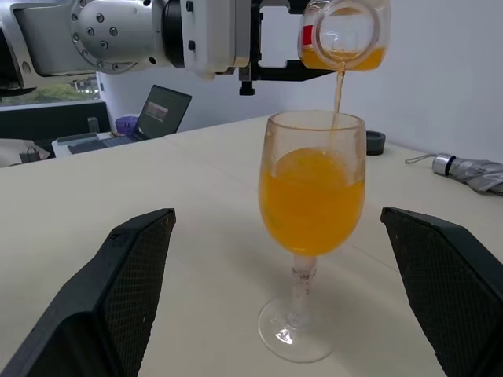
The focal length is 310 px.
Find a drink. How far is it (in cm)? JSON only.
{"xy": [311, 199], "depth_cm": 17.7}
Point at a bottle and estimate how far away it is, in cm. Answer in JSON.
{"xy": [344, 33], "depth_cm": 18.3}
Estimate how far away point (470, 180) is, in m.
0.51
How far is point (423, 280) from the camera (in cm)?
8.0
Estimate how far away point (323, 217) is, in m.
0.18
